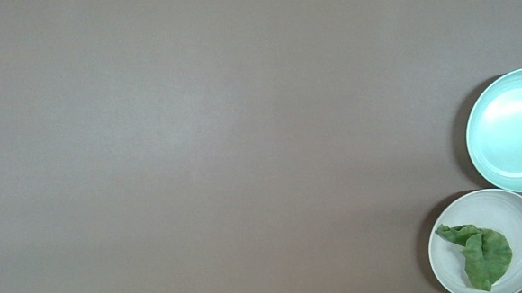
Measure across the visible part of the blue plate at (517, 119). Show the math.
Real span ≈ 19.5 cm
Opposite edges: (516, 70), (516, 191)
Span in the image = 191 − 70 = 121 px
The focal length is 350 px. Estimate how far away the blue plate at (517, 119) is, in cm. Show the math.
Distance = focal length × real span / span in the image = 350 × 19.5 / 121 = 56.4 cm
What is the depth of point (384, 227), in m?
0.61
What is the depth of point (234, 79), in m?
0.58
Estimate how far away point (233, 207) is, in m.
0.61
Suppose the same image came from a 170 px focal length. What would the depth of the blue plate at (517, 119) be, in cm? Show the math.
Distance = focal length × real span / span in the image = 170 × 19.5 / 121 = 27.4 cm
